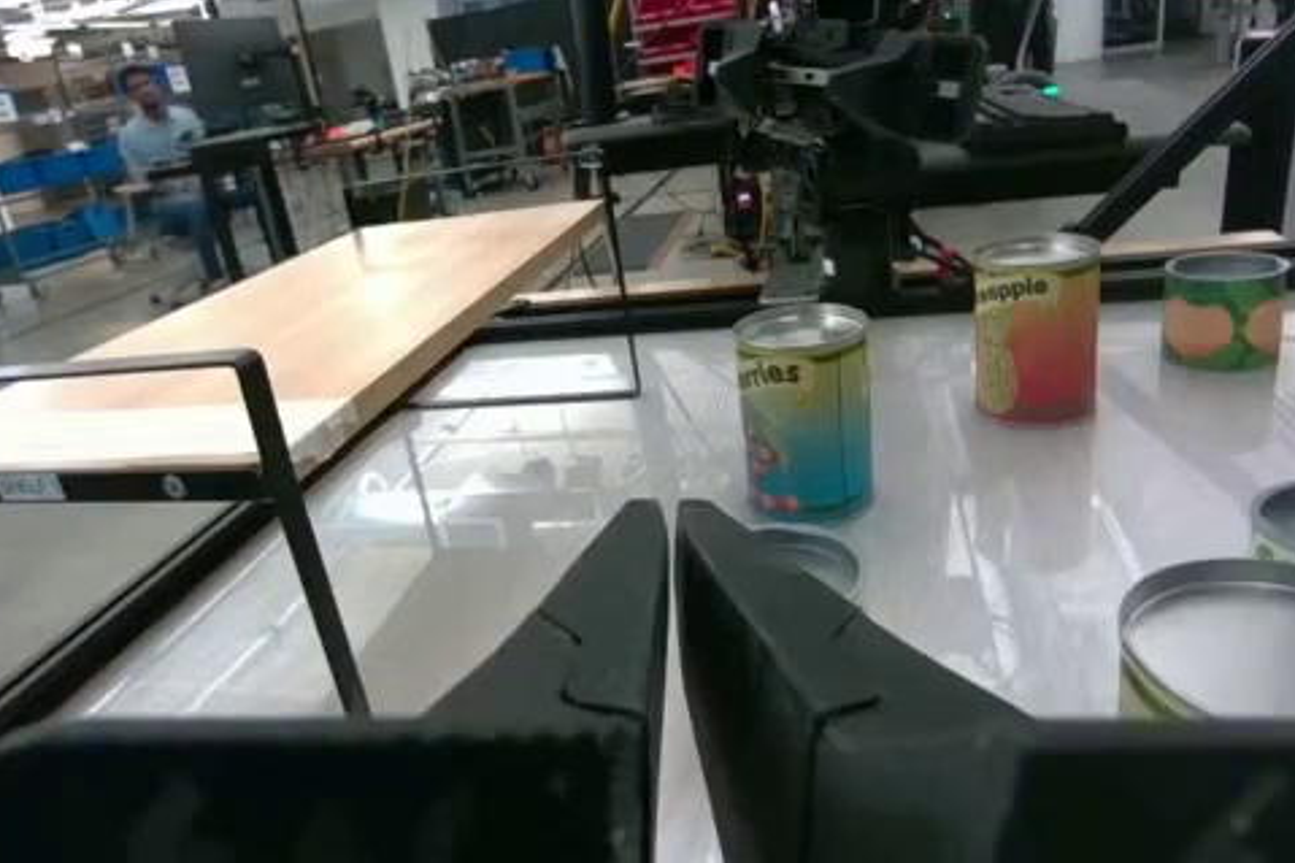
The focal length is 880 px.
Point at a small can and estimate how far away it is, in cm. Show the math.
Position in the image: (801, 339)
Opposite edges: (741, 415), (868, 407)
Apparent span = √((868 − 741)² + (415 − 407)²) = 127 px
Actual span ≈ 6.2 cm
Distance = focal length × actual span ÷ apparent span = 880 × 6.2 ÷ 127 = 43.0 cm
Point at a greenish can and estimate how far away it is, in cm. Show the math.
Position in the image: (1226, 282)
Opposite edges: (1226, 252), (1226, 369)
Apparent span = 369 − 252 = 117 px
Actual span ≈ 7.5 cm
Distance = focal length × actual span ÷ apparent span = 880 × 7.5 ÷ 117 = 56.4 cm
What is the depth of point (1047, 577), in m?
0.38
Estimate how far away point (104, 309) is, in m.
4.68
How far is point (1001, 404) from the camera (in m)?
0.52
